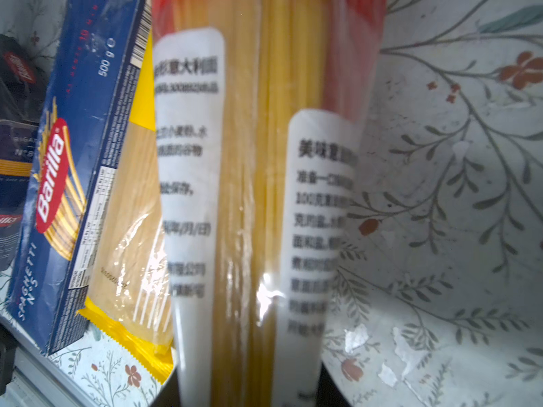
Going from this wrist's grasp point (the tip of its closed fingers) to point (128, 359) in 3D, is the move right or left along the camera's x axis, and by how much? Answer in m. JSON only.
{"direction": "left", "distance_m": 0.115}

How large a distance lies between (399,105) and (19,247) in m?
0.296

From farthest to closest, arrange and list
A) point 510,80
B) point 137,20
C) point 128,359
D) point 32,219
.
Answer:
point 128,359 → point 32,219 → point 137,20 → point 510,80

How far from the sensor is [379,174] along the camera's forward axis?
0.433 ft

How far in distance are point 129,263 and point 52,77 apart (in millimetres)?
141

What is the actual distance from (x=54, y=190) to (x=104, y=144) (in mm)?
50

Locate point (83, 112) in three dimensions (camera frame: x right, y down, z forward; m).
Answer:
(-0.127, -0.058, 0.143)

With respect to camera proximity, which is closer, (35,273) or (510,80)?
(510,80)

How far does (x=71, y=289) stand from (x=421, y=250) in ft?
0.805

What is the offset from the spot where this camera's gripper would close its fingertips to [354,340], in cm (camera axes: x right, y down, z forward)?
(5.8, 2.6, 4.5)

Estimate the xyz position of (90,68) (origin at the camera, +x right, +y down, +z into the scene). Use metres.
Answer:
(-0.119, -0.083, 0.138)

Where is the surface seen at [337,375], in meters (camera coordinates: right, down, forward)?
(0.039, 0.097, 0.143)

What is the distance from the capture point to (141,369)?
18.8 centimetres

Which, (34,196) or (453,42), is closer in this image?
(453,42)

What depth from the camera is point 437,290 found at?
0.127m

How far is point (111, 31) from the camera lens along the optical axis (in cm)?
13.6

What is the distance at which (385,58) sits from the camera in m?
0.128

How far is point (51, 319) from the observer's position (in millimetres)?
168

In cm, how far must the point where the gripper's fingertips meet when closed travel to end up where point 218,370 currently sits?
4.2

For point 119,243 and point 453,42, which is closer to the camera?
point 453,42

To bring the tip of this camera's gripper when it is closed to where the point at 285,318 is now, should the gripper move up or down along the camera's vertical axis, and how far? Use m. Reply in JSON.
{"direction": "up", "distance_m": 0.023}

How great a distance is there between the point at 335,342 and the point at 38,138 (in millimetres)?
254

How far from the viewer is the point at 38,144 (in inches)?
6.42

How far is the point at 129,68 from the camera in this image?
14.2 cm

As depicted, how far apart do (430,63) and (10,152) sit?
0.933ft

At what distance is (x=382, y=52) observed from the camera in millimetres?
128

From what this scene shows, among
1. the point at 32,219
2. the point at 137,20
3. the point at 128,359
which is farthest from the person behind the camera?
the point at 128,359
